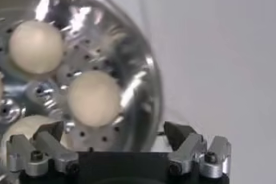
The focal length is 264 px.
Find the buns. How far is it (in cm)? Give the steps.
Location: (35, 45)
Edges: (9, 42), (62, 52)
Size in the image = √((62 − 9)² + (52 − 42)²) = 54 px
Physical size ≈ 7.3 cm
Depth = focal length × physical size ÷ size in the image = 264 × 7.3 ÷ 54 = 35.7 cm
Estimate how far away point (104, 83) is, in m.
0.342
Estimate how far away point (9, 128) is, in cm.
31.8
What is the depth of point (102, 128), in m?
0.365
